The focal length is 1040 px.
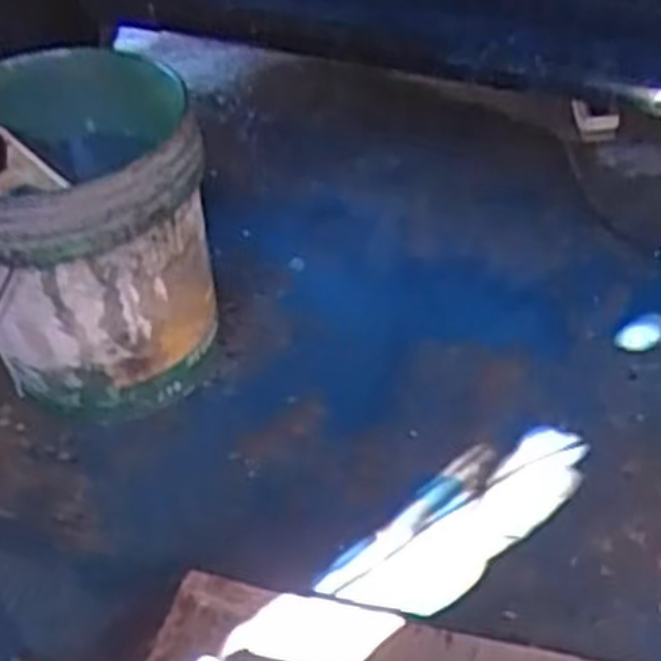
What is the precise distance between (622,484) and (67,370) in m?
0.605

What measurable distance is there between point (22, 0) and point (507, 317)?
0.723 meters

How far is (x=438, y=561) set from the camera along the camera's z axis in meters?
1.022

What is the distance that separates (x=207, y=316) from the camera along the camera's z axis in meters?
1.214

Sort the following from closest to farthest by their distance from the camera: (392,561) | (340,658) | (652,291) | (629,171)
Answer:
(340,658) < (392,561) < (652,291) < (629,171)

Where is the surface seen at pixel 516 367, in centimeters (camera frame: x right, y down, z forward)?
(21.6, 4.3, 119.9)

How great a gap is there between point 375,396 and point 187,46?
921 millimetres

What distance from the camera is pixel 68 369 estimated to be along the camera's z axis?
113.3 cm

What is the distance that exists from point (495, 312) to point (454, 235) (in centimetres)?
17.4

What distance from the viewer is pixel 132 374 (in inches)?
45.04

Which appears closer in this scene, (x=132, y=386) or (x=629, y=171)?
(x=132, y=386)

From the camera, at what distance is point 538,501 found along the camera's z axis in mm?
1061

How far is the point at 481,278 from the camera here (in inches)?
54.40

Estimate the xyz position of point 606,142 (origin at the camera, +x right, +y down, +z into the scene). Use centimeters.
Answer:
(42.9, -29.2, 161.5)

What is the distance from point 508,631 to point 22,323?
576 millimetres

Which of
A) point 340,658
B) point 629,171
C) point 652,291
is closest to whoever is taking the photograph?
point 340,658

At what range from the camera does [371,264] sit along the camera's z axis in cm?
140.1

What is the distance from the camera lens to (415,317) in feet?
4.221

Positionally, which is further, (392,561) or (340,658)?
(392,561)

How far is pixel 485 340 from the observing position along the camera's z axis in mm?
1253

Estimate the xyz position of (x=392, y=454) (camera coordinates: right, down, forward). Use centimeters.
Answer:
(6.7, 13.6, 113.5)

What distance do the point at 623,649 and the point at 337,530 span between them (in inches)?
11.85
